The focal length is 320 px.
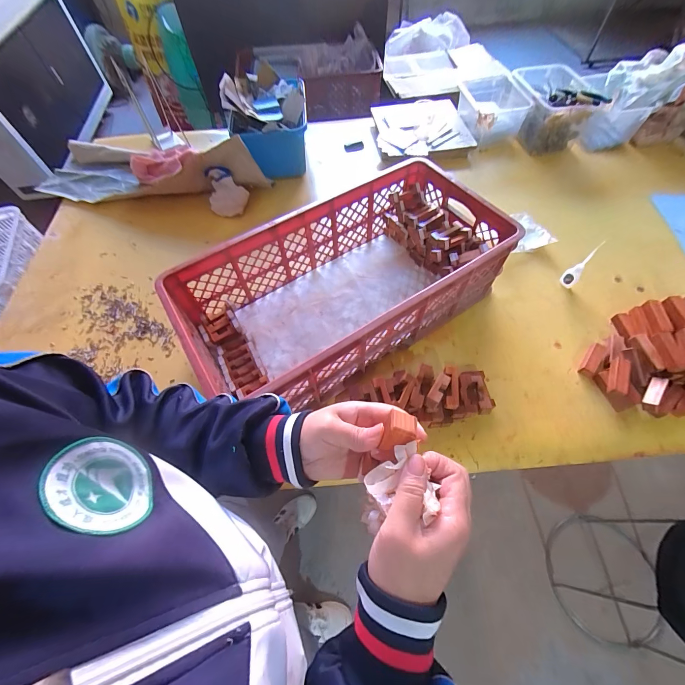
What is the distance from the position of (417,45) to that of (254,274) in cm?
200.2

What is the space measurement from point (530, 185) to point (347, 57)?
3.389 ft

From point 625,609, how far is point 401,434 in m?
1.275

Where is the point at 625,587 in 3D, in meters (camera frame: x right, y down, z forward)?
(0.906, 0.783, 1.012)

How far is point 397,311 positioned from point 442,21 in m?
2.035

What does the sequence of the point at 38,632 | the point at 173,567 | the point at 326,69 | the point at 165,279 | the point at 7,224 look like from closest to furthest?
the point at 38,632, the point at 173,567, the point at 165,279, the point at 7,224, the point at 326,69

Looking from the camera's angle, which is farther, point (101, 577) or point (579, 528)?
point (579, 528)

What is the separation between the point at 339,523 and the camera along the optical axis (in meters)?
1.178

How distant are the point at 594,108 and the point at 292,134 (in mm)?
846

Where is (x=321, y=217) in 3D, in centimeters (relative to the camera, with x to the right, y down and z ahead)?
(-4.6, -27.1, 68.4)

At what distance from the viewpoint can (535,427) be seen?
1.954 feet

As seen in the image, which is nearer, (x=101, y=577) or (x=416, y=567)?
(x=101, y=577)

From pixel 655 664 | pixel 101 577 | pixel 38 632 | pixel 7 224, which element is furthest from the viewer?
pixel 7 224

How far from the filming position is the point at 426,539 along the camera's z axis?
0.698 ft

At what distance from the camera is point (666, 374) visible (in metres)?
0.596

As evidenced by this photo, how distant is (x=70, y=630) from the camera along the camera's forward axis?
0.149 metres

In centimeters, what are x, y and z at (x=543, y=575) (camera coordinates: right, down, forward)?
(64.3, 74.5, 101.3)

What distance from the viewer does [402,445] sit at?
0.814ft

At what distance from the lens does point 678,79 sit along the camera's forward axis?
35.31 inches

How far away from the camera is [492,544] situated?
106.6 centimetres

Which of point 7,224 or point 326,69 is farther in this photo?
point 326,69

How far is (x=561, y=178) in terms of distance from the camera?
37.86 inches

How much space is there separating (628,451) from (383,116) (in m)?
1.144
